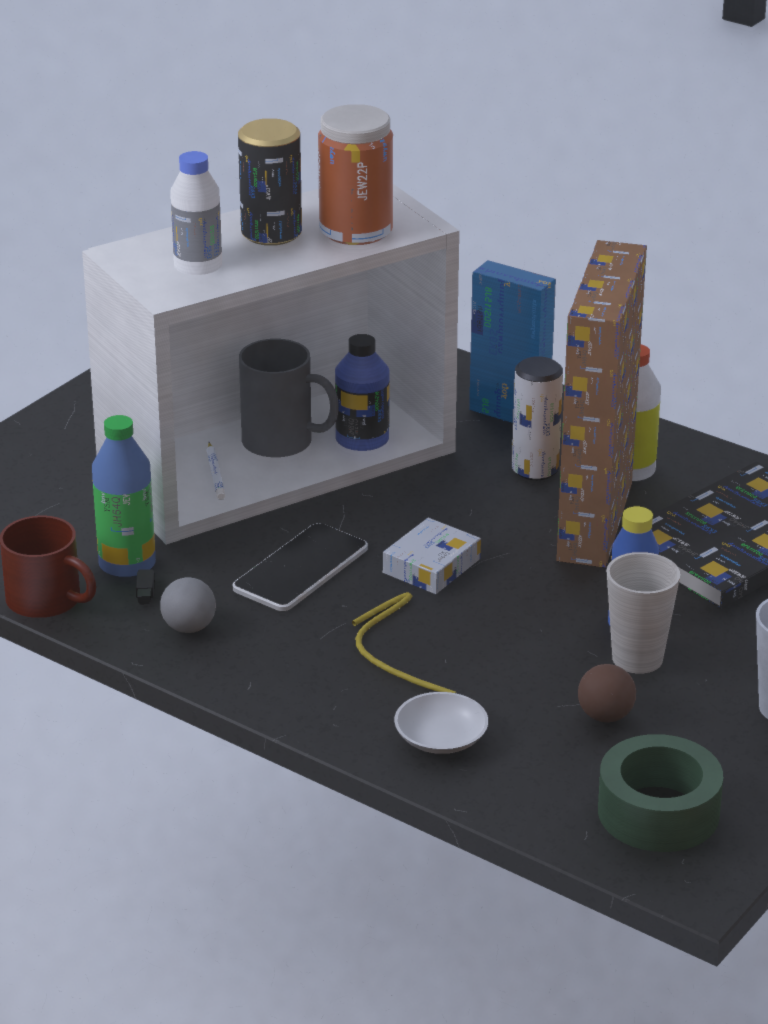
The spot at <519, 486> and the jar near <355, 174> sit about 0.41 m from each other.
From where the picture was taken, the box near <431, 555> is about 2.68 m away.
The segment joining the spot at <720, 505> and the box near <431, 555> has a length of 0.34 m.
In this image, the depth of the jar near <355, 174> is roughly 2.68 m.
